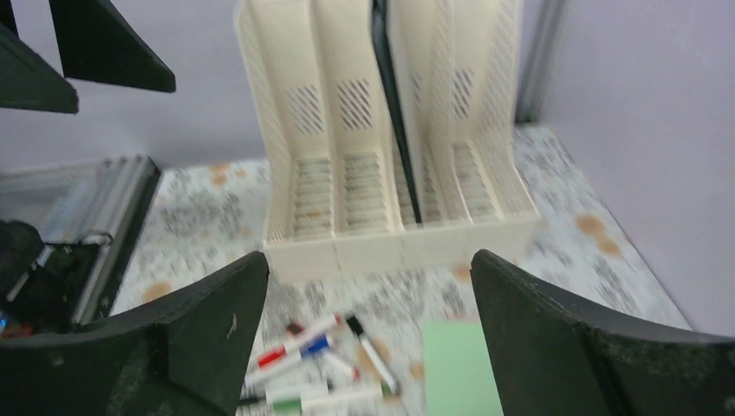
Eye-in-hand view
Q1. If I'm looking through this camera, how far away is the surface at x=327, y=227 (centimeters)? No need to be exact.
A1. 55 cm.

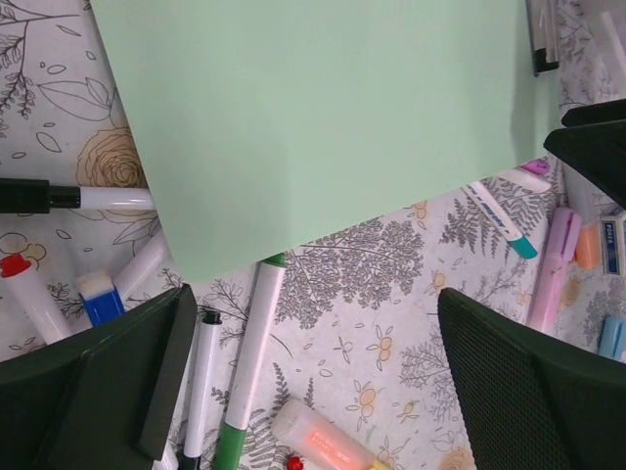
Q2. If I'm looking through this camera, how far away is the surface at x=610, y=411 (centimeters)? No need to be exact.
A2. 6 cm.

